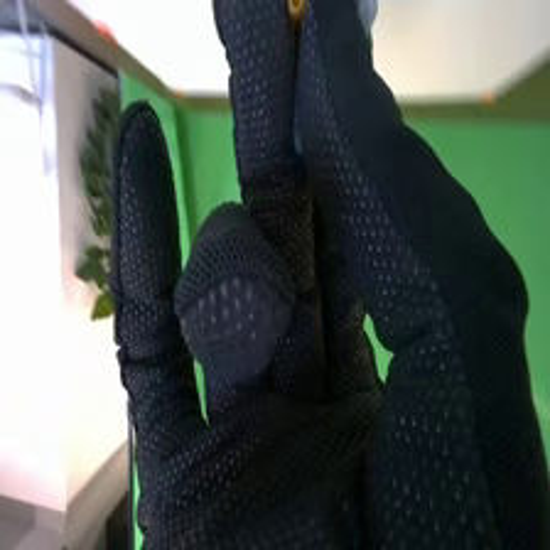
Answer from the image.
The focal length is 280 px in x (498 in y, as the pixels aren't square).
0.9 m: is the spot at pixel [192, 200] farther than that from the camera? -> No.
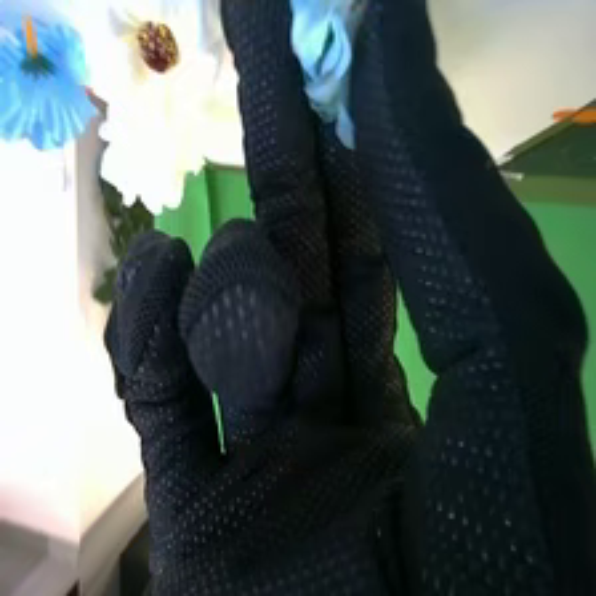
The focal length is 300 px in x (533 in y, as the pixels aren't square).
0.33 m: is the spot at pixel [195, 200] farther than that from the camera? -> Yes.
